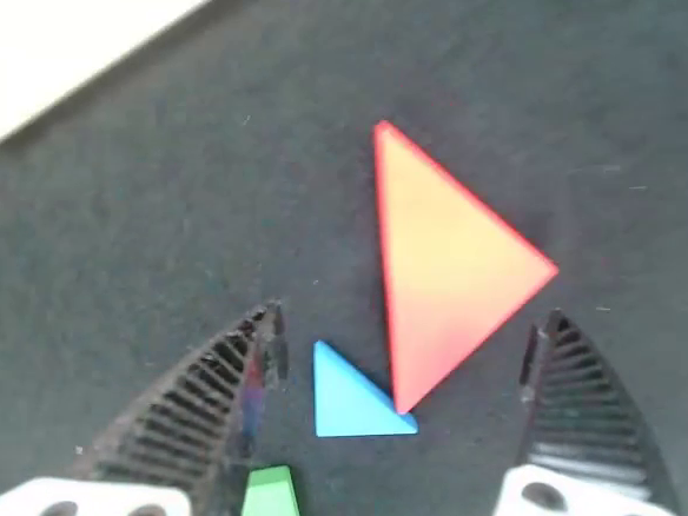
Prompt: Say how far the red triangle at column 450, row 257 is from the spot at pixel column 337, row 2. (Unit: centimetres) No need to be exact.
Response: 8 cm

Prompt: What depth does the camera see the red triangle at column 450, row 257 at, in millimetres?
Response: 159 mm

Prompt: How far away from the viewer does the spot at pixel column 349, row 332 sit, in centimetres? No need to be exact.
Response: 18 cm

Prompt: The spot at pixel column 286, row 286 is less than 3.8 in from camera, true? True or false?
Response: False

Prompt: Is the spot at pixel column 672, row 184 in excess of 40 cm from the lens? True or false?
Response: False

